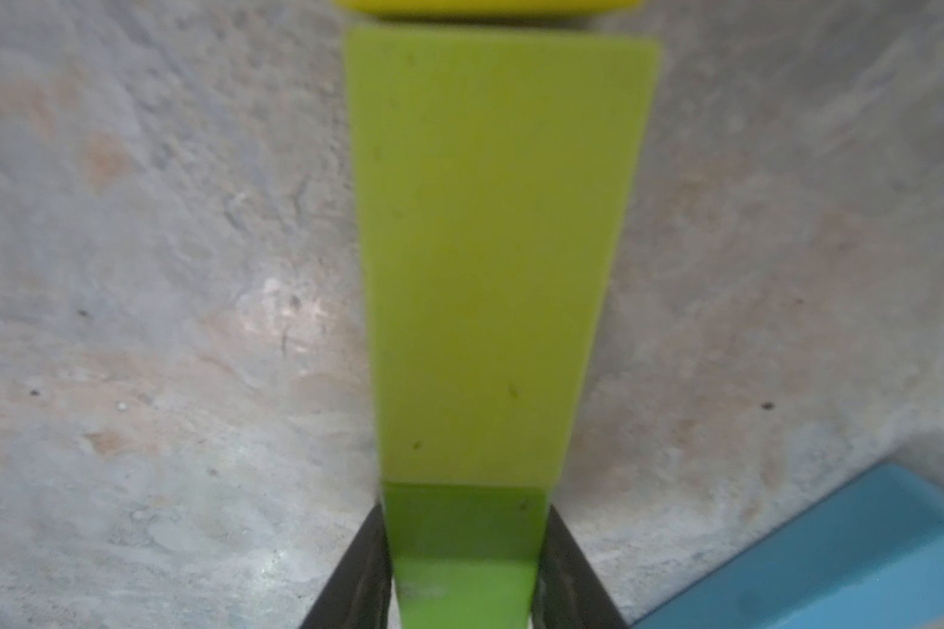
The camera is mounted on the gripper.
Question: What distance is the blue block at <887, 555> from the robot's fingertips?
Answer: 0.085 m.

